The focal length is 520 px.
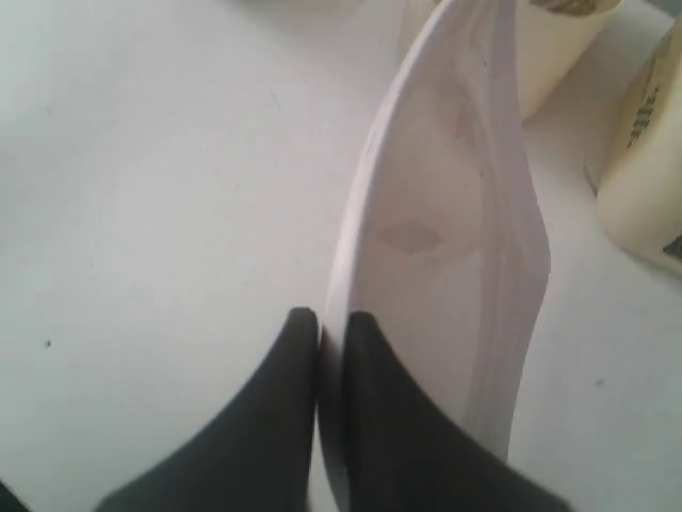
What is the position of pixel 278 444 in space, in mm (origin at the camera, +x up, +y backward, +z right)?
(-30, -76, -9)

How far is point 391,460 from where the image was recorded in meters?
0.074

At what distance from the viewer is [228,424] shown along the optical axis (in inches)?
3.12

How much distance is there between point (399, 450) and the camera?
74 mm

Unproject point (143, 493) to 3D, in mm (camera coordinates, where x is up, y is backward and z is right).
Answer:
(-30, -61, -22)

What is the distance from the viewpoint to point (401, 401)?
3.46 inches

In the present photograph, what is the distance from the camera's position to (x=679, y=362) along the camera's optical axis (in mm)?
352

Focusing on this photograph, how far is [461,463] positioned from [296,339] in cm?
5.0

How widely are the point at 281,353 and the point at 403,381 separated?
0.082 ft

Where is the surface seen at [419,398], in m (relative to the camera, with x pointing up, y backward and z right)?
(-0.028, -0.090, 0.013)

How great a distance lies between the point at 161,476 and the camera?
64mm

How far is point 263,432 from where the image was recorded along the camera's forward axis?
7.7cm

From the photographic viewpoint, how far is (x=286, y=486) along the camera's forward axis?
0.233 ft

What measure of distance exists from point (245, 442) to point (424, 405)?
0.099 ft

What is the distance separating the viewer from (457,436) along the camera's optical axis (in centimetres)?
7.9
